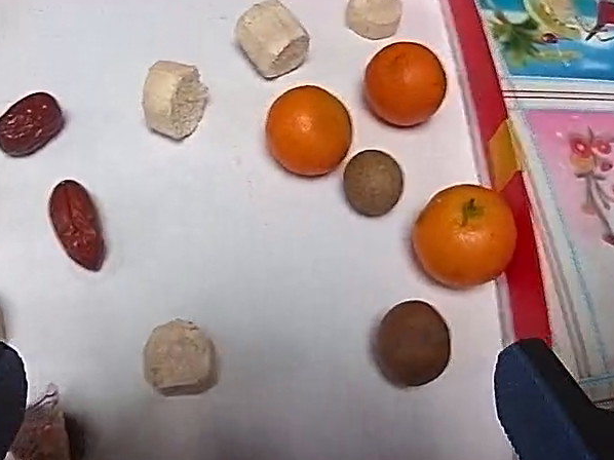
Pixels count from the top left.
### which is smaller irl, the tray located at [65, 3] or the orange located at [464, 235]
The orange.

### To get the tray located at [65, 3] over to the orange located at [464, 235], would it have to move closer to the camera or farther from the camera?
Closer.

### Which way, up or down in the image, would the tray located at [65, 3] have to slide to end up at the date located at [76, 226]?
Down.

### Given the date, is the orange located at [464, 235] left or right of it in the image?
Right.

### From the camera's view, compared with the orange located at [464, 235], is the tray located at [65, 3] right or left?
Left.

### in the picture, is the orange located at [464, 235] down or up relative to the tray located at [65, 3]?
Down.

